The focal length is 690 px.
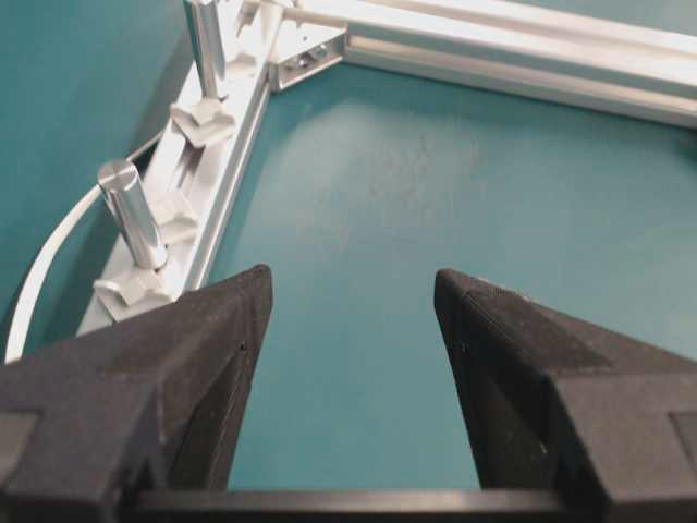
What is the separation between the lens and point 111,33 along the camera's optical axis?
0.34 metres

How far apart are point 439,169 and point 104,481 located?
25.6 cm

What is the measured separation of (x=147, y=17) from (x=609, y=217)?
0.799ft

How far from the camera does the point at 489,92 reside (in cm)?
33.5

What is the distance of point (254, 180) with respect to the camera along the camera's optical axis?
1.000 ft

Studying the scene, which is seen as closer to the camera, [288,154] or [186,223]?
[186,223]

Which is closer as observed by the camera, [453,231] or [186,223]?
[186,223]

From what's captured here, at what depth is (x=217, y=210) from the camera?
0.28m

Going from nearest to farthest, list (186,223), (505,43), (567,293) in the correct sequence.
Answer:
(186,223), (567,293), (505,43)

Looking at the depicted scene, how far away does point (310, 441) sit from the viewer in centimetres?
25.2

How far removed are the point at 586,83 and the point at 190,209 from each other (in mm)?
192

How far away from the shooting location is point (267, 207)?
0.30m

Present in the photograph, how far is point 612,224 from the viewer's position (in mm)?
302

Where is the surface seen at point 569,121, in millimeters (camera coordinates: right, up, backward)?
(110, 64, -329)

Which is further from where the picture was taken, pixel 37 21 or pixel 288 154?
pixel 37 21

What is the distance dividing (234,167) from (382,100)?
0.08 metres

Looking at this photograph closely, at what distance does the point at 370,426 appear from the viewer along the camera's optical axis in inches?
10.06

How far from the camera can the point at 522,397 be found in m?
0.10

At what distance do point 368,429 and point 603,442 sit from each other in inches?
7.31

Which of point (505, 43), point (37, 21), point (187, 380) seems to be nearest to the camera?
point (187, 380)

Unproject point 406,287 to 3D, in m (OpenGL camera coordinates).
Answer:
(0.029, -0.012, -0.283)

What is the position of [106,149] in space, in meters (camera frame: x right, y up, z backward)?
(-0.103, 0.048, -0.310)

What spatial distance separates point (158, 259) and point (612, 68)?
213 mm
